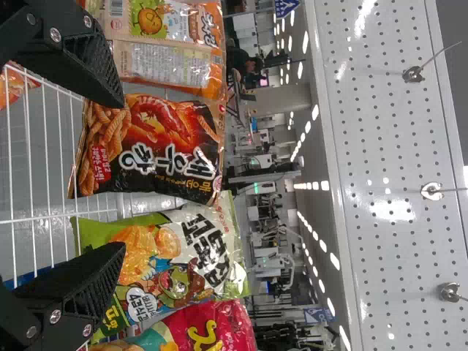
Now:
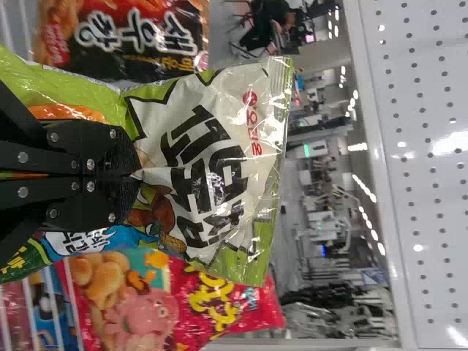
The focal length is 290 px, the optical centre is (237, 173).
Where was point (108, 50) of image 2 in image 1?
[145, 173]
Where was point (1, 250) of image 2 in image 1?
on the gripper
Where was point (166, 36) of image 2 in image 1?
[192, 165]
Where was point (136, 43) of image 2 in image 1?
[168, 168]
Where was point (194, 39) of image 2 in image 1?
[213, 167]
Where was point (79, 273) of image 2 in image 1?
out of view
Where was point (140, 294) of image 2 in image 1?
out of view
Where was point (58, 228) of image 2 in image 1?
on the gripper
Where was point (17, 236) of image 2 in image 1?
on the gripper
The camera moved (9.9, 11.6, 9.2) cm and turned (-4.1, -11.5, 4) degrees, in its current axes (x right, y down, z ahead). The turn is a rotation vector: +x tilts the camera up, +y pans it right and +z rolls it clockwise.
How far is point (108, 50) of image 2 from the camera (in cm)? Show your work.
In image 1: (145, 173)
Lens distortion: small
With the camera's turn undone = (145, 173) rotated by (4.1, 11.5, -4) degrees = (205, 157)
Disparity in y = 157 - 50 = 107 px
Pixels from centre = 157 - 173 = -16 px
Depth = (focal length · move down - pixels from centre · move ahead) / disparity = (290 · 11.6 - (-16) · 9.2) / 107 = (3364 - (-147.2)) / 107 = 3511.2 / 107 = 32.8 cm
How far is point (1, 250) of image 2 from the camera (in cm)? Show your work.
In image 1: it moves with the camera, so can't triangulate
Estimated depth ≈ 9.5 cm
